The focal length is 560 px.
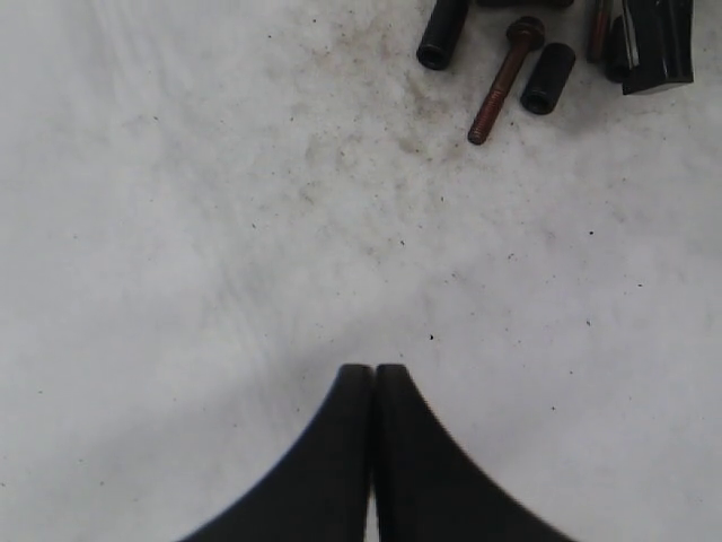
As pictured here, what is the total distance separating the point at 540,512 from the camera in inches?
9.52

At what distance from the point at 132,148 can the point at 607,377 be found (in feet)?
0.791

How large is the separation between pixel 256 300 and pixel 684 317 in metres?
0.210

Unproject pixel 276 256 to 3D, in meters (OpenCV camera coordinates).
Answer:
(-0.038, 0.004, 0.248)

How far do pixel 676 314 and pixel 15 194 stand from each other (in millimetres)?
308

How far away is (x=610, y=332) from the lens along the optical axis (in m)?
0.270

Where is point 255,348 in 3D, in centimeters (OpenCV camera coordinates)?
(-4.5, 4.3, 23.6)

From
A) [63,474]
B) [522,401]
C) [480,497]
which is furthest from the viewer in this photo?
[522,401]

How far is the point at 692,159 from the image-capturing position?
1.004 feet

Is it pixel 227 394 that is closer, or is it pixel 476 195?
pixel 227 394

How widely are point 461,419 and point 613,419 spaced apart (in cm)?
7.3

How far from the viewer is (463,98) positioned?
0.288 meters

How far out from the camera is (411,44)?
0.290 meters

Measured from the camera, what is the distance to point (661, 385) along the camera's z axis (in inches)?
10.55

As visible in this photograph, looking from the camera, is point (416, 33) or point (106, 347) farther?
point (416, 33)

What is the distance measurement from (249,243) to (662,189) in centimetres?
21.7

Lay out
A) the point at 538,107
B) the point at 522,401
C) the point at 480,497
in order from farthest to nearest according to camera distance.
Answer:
the point at 538,107 > the point at 522,401 > the point at 480,497

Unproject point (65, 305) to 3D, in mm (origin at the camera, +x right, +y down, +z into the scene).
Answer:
(-119, 24, 226)

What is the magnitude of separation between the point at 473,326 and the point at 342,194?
0.086 metres

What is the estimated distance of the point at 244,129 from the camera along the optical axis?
10.23 inches

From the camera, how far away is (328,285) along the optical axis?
24.9 cm

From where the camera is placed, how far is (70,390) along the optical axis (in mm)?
219

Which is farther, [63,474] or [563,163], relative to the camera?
[563,163]
